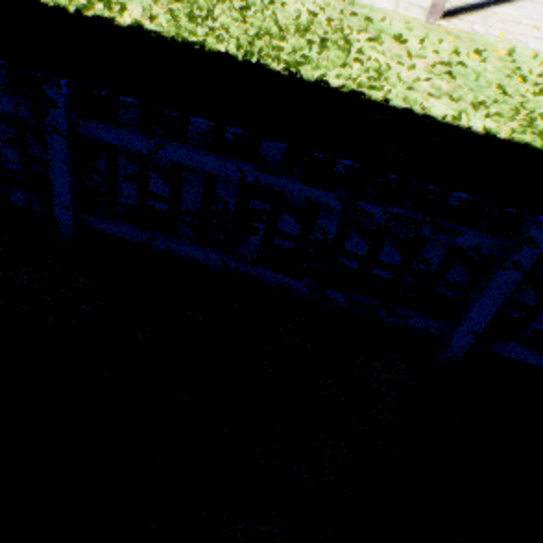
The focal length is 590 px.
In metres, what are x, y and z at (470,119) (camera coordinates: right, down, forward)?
(2.00, -1.59, 5.89)

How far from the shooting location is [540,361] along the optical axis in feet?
12.9

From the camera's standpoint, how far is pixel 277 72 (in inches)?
222

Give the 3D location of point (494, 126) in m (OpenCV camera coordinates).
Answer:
(2.27, -1.54, 6.01)

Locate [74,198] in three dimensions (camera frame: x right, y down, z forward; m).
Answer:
(-1.28, -0.50, 3.75)

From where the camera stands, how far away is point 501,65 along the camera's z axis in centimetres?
686

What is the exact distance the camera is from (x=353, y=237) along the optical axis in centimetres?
351

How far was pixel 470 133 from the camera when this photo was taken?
5.82m

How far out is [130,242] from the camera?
13.2ft

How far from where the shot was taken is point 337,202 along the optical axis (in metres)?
3.27

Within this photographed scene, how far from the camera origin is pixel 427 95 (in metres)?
6.02

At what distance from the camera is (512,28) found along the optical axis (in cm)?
742

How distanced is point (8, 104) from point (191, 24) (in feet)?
10.4

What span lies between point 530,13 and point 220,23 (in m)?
4.56
